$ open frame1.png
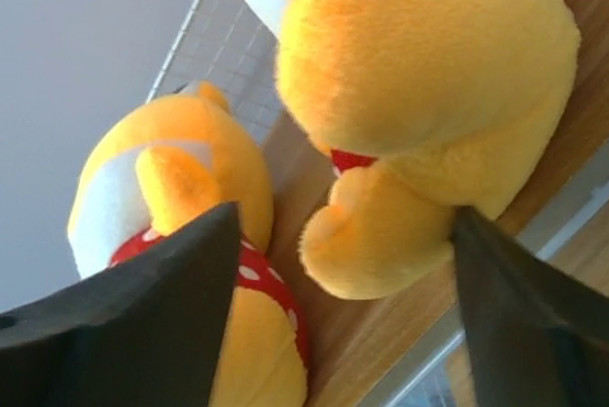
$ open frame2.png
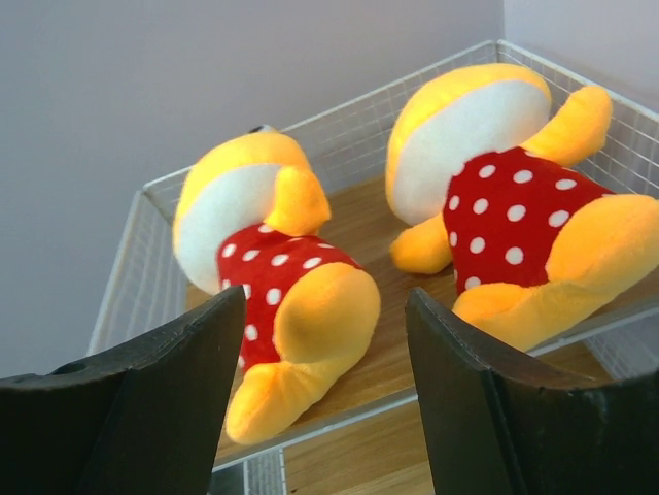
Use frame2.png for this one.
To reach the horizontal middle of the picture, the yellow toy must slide left.
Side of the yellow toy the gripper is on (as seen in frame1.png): left
